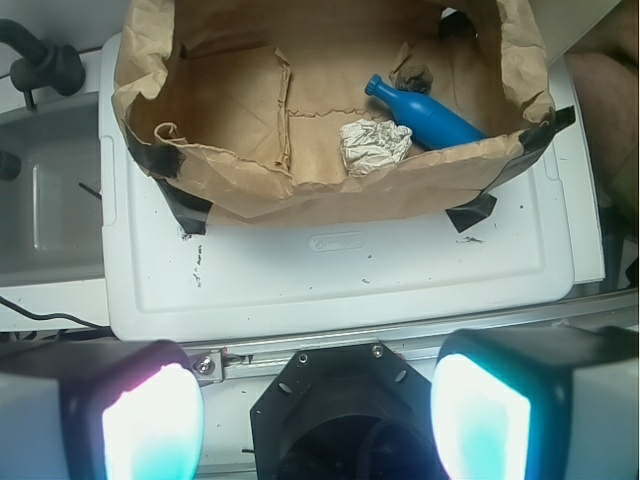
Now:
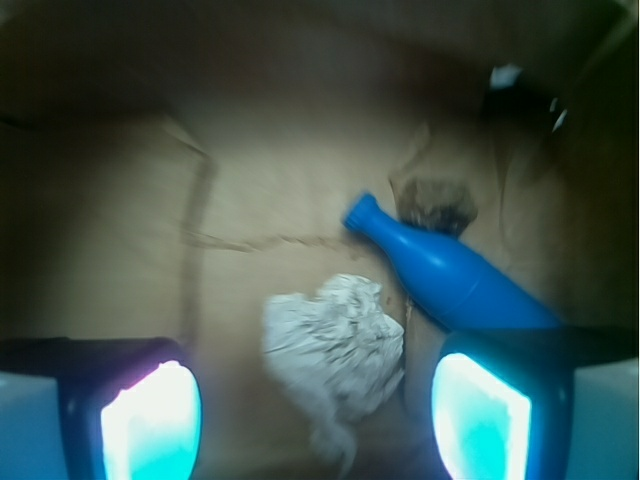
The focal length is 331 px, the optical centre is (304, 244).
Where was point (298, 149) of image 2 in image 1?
[338, 63]
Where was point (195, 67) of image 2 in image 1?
[283, 22]
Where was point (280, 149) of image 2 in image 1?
[328, 63]
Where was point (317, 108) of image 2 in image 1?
[347, 40]
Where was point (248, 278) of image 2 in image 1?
[316, 130]
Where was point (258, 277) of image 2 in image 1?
[322, 129]
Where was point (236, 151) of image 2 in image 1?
[305, 66]
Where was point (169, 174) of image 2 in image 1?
[271, 79]
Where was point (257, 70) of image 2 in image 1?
[314, 22]
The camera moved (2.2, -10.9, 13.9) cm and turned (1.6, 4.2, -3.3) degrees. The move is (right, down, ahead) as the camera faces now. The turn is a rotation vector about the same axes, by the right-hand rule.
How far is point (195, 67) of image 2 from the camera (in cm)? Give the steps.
In image 1: (283, 22)
Lens distortion: too large to triangulate
Depth ≈ 14.6 cm
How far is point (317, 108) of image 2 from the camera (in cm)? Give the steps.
In image 1: (347, 40)
Lens distortion: too large to triangulate
Depth ≈ 16.2 cm
